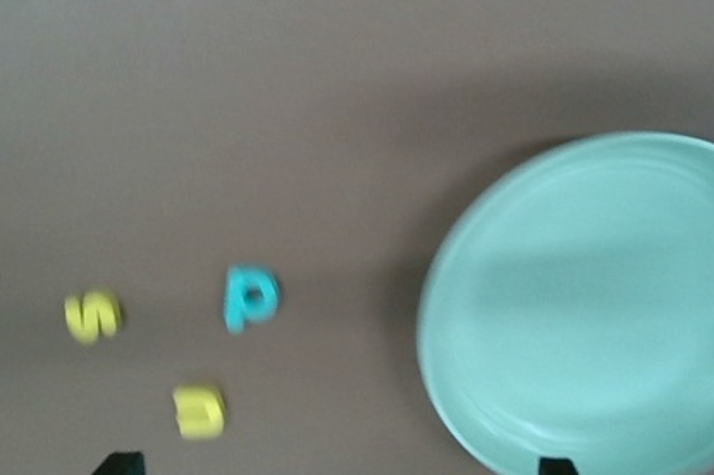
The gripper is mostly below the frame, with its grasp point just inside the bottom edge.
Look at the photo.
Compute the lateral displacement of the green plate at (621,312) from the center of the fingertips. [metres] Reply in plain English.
It's 0.133 metres right.
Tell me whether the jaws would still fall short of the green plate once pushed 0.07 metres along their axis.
Yes
